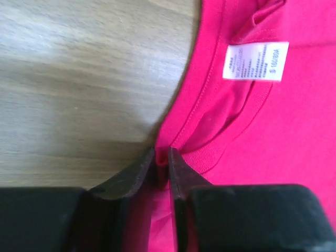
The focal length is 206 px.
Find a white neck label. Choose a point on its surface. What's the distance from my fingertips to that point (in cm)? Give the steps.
Where the fingertips would meet: at (161, 151), depth ≈ 14.9 cm
White neck label: at (254, 60), depth ≈ 13.8 cm
Forward = object depth - fingertip depth = 13.8 - 14.9 = -1.1 cm
Right of the fingertips ≈ 6.4 cm
Down from the fingertips ≈ -6.2 cm
Straight-line distance = sqrt(forward^2 + right^2 + down^2) = sqrt((-1.1)^2 + 6.4^2 + (-6.2)^2) = 9.0 cm
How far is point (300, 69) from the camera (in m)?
0.187
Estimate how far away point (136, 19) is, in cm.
12.3
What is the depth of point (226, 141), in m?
0.172
